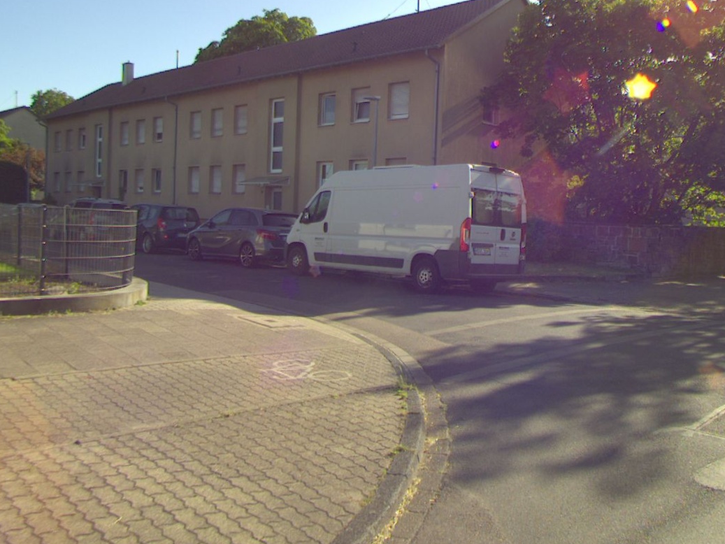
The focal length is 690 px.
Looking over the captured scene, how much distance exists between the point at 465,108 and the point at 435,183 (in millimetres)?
12500

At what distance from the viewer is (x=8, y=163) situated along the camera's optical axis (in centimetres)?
4593

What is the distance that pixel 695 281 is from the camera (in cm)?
1765

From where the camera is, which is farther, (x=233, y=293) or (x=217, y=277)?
(x=217, y=277)

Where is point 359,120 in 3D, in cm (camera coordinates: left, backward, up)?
(10, -2698, 574)

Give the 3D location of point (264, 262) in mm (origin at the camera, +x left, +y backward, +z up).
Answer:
(2887, -20562, 285)

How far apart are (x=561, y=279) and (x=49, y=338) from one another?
11999mm

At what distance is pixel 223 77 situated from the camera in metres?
33.9

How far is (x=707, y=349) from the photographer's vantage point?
8.07 metres

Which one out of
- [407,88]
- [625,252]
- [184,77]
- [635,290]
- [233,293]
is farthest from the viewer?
[184,77]

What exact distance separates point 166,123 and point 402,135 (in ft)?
56.8

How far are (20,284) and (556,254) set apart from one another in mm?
14032

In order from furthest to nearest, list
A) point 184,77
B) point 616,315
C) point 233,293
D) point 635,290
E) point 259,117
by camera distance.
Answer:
1. point 184,77
2. point 259,117
3. point 635,290
4. point 233,293
5. point 616,315

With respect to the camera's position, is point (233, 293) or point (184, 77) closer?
point (233, 293)

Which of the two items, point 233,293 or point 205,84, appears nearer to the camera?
point 233,293

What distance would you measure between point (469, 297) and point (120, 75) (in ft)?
139

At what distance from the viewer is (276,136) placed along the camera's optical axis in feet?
102

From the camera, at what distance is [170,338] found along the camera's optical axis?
7.59 meters

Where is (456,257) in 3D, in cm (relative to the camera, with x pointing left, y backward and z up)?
(-175, -1296, 26)

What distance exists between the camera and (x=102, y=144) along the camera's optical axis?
42422 millimetres

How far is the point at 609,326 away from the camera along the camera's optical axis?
940 cm

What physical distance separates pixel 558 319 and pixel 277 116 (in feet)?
74.7

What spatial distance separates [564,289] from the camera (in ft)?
48.4
